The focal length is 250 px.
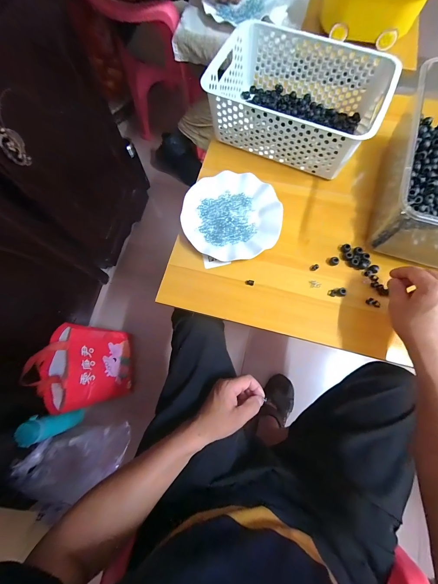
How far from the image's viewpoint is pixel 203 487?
39.1 cm

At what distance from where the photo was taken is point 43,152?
0.57 meters

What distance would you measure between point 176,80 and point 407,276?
115.6 cm

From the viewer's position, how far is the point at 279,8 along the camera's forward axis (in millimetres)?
631

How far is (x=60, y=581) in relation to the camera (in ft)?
0.92

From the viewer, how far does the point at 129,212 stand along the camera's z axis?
0.94m

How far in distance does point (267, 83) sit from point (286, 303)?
498mm

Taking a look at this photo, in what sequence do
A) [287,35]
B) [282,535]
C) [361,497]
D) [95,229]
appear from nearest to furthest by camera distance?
[282,535], [361,497], [287,35], [95,229]

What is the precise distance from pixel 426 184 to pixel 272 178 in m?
0.27

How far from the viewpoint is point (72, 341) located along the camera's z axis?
682 mm

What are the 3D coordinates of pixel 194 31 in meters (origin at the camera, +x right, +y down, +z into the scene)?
(-0.061, -0.664, 0.631)

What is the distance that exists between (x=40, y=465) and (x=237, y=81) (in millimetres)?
1089

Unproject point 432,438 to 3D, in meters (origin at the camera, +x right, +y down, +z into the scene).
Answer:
(0.249, 0.170, 0.289)

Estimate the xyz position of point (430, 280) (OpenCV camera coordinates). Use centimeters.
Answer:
(28.2, -1.6, 33.1)

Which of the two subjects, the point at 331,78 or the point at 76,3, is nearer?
the point at 331,78

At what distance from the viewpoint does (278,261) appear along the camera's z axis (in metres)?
0.44

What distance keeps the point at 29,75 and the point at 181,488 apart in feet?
2.62

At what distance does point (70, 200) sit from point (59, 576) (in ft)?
2.52

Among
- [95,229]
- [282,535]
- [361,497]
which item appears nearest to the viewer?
[282,535]

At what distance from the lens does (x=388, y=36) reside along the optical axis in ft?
1.88

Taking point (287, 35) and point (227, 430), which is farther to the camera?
point (287, 35)

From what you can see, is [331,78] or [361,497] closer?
[361,497]

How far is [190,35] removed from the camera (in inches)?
25.05
